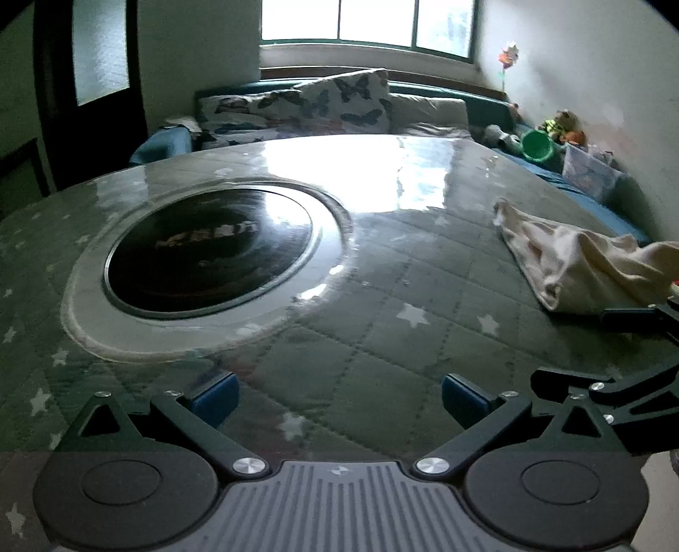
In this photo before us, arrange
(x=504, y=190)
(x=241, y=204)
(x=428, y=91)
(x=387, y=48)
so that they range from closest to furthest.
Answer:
1. (x=241, y=204)
2. (x=504, y=190)
3. (x=428, y=91)
4. (x=387, y=48)

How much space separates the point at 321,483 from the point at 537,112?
2.694m

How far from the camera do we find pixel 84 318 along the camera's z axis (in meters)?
0.200

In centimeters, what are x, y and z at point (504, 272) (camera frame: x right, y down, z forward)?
(15.2, -2.3, 27.0)

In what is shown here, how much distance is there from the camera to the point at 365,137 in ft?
1.913

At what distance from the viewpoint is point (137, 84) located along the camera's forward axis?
130.8 cm

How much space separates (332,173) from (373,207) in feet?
0.369

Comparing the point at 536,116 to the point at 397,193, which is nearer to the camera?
the point at 397,193

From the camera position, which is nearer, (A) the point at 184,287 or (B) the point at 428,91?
(A) the point at 184,287

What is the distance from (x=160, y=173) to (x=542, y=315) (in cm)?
56.5

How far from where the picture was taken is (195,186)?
0.384 metres

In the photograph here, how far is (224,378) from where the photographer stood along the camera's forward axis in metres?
0.118

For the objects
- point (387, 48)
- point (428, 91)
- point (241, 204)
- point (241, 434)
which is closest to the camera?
point (241, 434)

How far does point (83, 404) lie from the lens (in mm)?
143

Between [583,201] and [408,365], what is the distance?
1.756 metres

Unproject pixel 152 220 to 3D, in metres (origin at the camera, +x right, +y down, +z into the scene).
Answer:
(-0.226, -0.091, 0.317)

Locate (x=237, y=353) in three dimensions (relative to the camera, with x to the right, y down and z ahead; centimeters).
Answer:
(-6.7, 3.6, 19.2)

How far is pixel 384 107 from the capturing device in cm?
164.2

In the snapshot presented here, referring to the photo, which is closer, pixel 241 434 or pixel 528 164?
pixel 241 434

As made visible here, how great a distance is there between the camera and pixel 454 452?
0.064 meters

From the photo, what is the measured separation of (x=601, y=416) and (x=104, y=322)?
11.82 inches

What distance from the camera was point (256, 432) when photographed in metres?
0.154

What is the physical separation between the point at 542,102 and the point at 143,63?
276.1 centimetres
